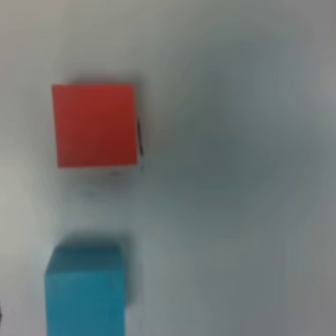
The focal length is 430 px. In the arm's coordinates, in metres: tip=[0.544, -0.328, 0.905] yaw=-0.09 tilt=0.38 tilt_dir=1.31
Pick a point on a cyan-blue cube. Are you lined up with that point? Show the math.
Cyan-blue cube: pixel (86, 290)
Going straight down, the gripper lands at: (133, 211)
Error right in the image ~ -0.026 m
Error up in the image ~ -0.034 m
Image right, in the arm's axes = (cos(yaw), sin(yaw)) = (cos(-0.09), sin(-0.09)) = (0.996, -0.090)
Image up, in the arm's axes = (-sin(yaw), cos(yaw)) = (0.090, 0.996)
Move = error right * image right + error up * image up = -0.026 * (0.996, -0.090) + (-0.034) * (0.090, 0.996) = (-0.029, -0.032) m
Target = tip + move = (0.544, -0.328) + (-0.029, -0.032) = (0.515, -0.360) m
Distance to move = sqrt((-0.029)**2 + (-0.032)**2) = 0.043 m
Lined up (within 0.02 m)? 0.043 >= 0.02, so no
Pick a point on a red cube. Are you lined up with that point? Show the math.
Red cube: pixel (94, 126)
Going straight down, the gripper lands at: (133, 211)
Error right in the image ~ -0.022 m
Error up in the image ~ 0.048 m
Image right, in the arm's axes = (cos(yaw), sin(yaw)) = (cos(-0.09), sin(-0.09)) = (0.996, -0.090)
Image up, in the arm's axes = (-sin(yaw), cos(yaw)) = (0.090, 0.996)
Move = error right * image right + error up * image up = -0.022 * (0.996, -0.090) + 0.048 * (0.090, 0.996) = (-0.018, 0.050) m
Target = tip + move = (0.544, -0.328) + (-0.018, 0.050) = (0.526, -0.278) m
Distance to move = sqrt((-0.018)**2 + 0.050**2) = 0.053 m
Lined up (within 0.02 m)? 0.053 >= 0.02, so no
